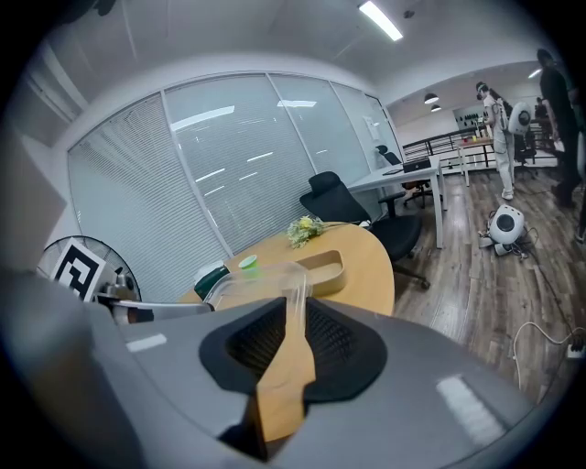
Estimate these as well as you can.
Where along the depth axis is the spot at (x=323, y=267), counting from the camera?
373 millimeters.
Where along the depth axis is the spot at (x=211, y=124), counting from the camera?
865 millimeters.
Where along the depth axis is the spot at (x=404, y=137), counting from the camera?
2655 millimeters.
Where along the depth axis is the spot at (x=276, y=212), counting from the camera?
1184 millimeters.
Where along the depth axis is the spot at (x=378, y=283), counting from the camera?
246 millimeters.
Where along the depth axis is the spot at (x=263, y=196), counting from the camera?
1123 millimeters.
